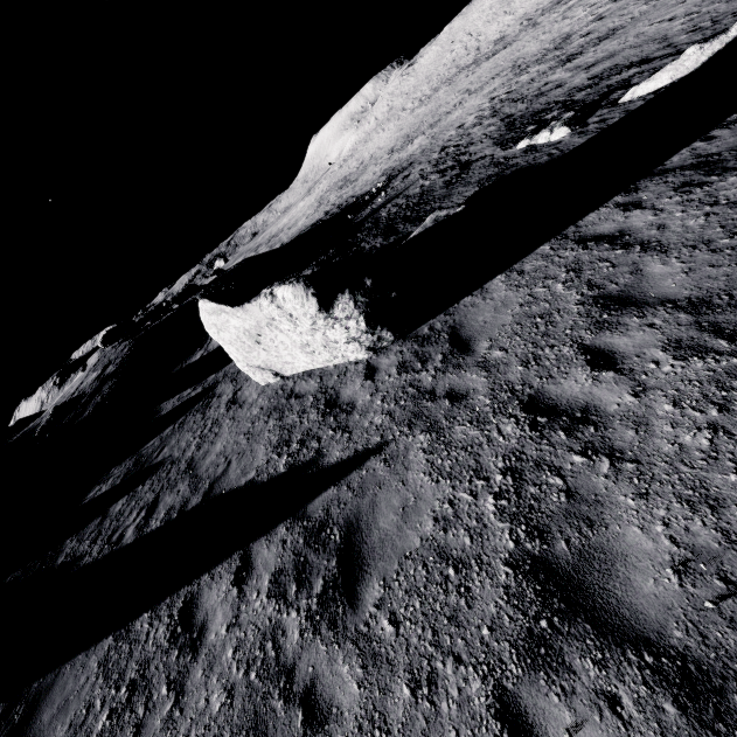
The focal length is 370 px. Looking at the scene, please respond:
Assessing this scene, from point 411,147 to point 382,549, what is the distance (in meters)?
41.3

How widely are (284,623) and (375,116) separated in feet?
294

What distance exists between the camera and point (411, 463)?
5.32m

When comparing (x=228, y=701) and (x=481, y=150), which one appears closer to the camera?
(x=228, y=701)

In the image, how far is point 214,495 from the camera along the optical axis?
24.5 feet

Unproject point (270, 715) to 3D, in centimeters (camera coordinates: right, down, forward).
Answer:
(-101, 359, 384)

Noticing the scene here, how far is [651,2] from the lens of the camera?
1927 cm

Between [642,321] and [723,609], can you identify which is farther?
[642,321]

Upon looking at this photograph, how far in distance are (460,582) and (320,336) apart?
554 cm

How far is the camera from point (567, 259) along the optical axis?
22.6ft

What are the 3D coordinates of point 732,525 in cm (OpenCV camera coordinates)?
(293, 126, 301)

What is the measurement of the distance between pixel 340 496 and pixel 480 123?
86.2ft

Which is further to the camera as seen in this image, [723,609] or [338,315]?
[338,315]

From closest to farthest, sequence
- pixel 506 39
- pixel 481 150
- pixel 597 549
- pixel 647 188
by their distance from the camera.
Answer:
pixel 597 549
pixel 647 188
pixel 481 150
pixel 506 39

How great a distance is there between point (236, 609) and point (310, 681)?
5.56ft

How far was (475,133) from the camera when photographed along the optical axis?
862 inches

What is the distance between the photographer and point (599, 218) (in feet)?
24.0

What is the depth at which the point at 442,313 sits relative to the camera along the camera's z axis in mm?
7942

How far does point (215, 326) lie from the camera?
897 centimetres

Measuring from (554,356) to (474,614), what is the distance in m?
3.50

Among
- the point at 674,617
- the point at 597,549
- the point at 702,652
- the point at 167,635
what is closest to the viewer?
the point at 702,652

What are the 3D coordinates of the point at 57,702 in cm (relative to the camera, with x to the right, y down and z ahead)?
(-463, 498, 553)

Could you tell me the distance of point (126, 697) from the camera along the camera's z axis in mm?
4977
